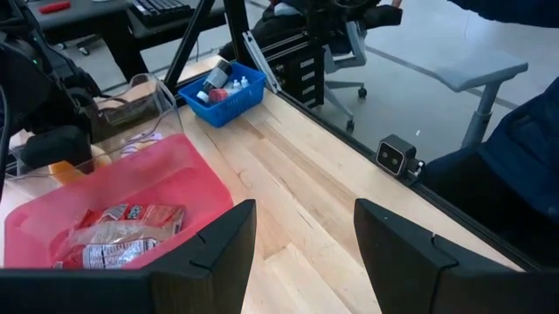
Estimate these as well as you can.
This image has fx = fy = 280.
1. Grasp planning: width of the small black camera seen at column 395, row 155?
0.054 metres wide.
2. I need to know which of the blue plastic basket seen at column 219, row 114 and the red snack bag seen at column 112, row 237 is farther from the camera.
It would be the blue plastic basket.
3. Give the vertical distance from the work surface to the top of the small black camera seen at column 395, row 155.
It reaches 0.053 metres.
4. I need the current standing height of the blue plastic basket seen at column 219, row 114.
Its top is 0.051 metres up.
